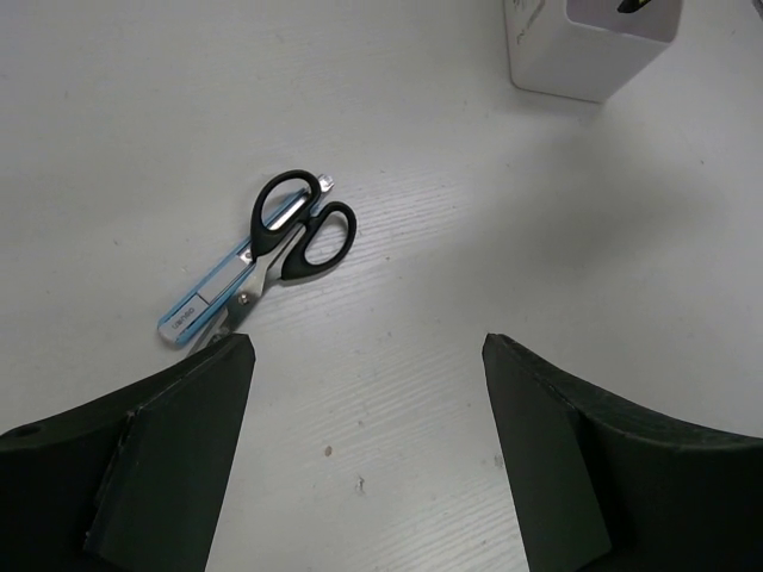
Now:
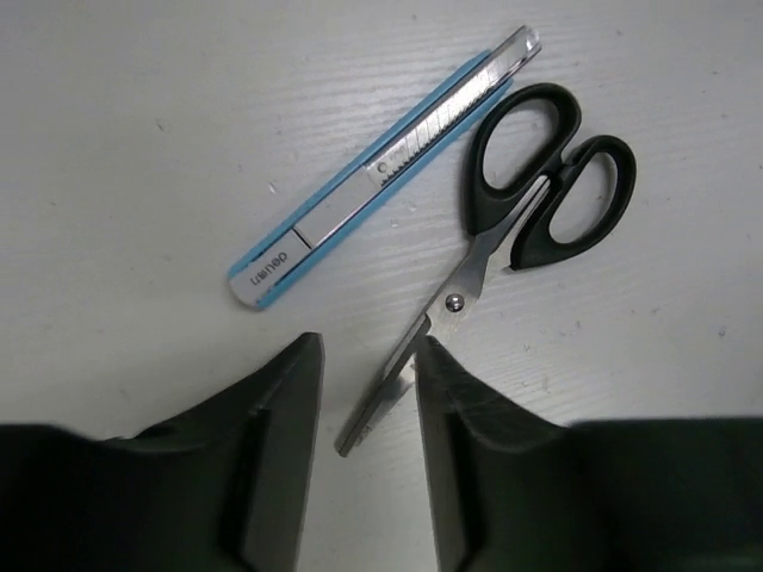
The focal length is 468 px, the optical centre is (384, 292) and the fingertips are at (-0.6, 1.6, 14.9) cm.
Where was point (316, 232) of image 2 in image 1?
[211, 294]
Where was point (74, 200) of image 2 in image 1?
[62, 289]
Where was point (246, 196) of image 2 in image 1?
[168, 277]
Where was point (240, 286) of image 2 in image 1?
[165, 330]
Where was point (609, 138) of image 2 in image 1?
[339, 203]
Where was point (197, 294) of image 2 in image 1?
[138, 340]
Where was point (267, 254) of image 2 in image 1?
[182, 310]
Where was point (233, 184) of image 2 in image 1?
[160, 271]
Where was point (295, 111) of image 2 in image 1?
[197, 227]
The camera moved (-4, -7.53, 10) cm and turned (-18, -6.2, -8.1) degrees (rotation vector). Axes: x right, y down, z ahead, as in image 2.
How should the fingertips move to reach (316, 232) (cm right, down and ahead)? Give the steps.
Match in image 1: (211, 294)
Lens distortion: small
Without the rotation = (211, 294) rotated by (18, 6.2, 8.1) degrees = (271, 123)
Disparity in y = 123 − 232 = -109 px
Pixels from centre = 123 − 292 = -169 px
Depth = (focal length × move down − pixels from centre × move ahead) / disparity = (468 × (-7.53) − (-169) × 10) / (-109) = (-3524.04 − (-1690)) / (-109) = -1834.04 / (-109) = 16.8 cm
Right of the camera = (x − centre x) × depth / focal length = (316 − 384) × 16.8 / 468 = -2.4 cm
Down from the camera = (y − centre y) × depth / focal length = (232 − 292) × 16.8 / 468 = -2.2 cm
From the fingertips = (right, down, depth) − fingertips = (-2.4, -2.2, 16.8) − (-0.6, 1.6, 14.9) = (-1.8, -3.8, 1.9) cm
Between the fingers? no
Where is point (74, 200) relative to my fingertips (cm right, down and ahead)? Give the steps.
Match in image 1: (62, 289)
Lens distortion: small
Without the rotation = (62, 289) rotated by (18, 6.2, 8.1) degrees = (128, 99)
Disparity in y = 99 − 200 = -101 px
Pixels from centre = 99 − 292 = -193 px
Depth = (focal length × move down − pixels from centre × move ahead) / disparity = (468 × (-7.53) − (-193) × 10) / (-101) = (-3524.04 − (-1930)) / (-101) = -1594.04 / (-101) = 15.8 cm
Right of the camera ≈ -10.7 cm
Down from the camera ≈ -3.1 cm
From the fingertips = (right, down, depth) − fingertips = (-10.7, -3.1, 15.8) − (-0.6, 1.6, 14.9) = (-10.1, -4.7, 0.9) cm
Between the fingers? no
